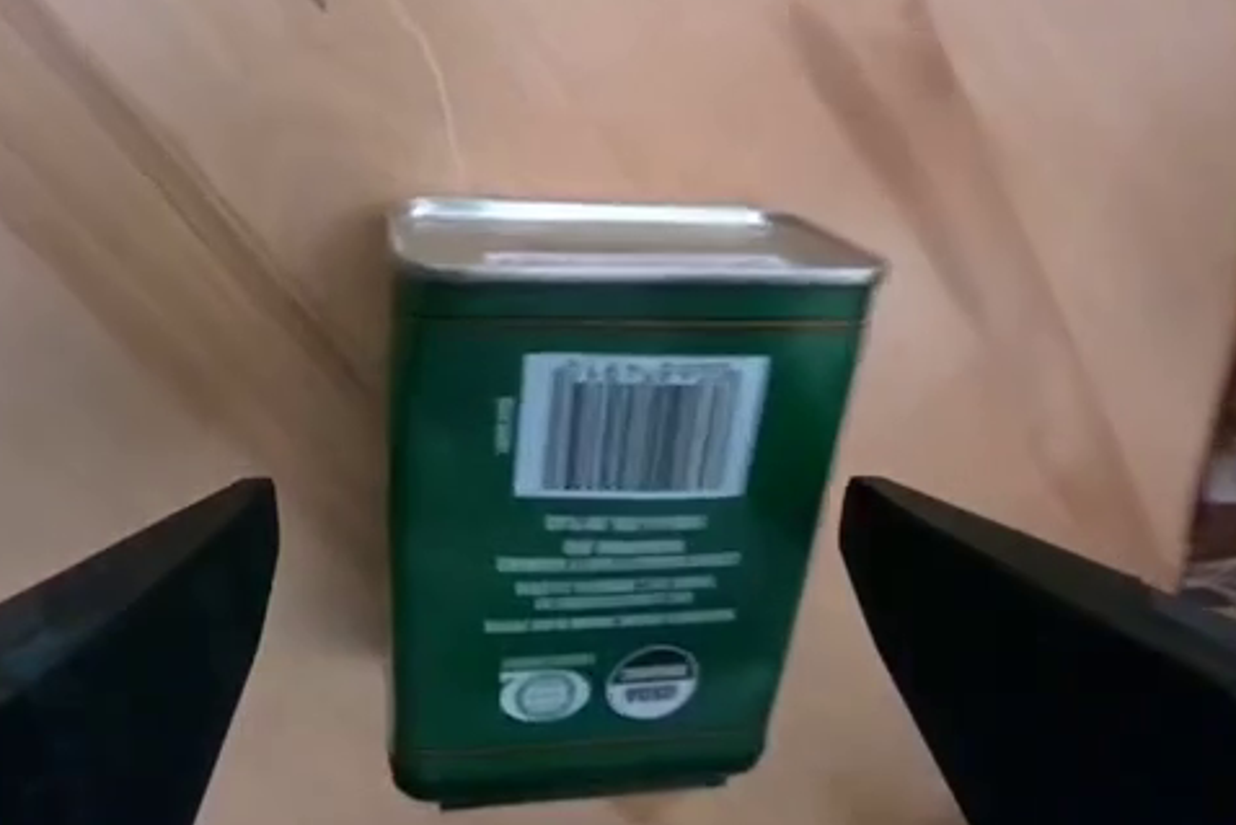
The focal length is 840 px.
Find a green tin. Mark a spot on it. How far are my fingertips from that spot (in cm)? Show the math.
Where the fingertips would meet: at (582, 514), depth: about 10.9 cm
Green tin: at (629, 334), depth: about 9.4 cm
Forward = object depth - fingertip depth = 9.4 - 10.9 = -1.5 cm
Right of the fingertips: about 0.4 cm
Down from the fingertips: about -2.3 cm
Straight-line distance = sqrt(forward^2 + right^2 + down^2) = sqrt((-1.5)^2 + 0.4^2 + (-2.3)^2) = 2.8 cm
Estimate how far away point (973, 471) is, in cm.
14.6
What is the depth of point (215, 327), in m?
0.12
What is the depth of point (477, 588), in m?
0.10
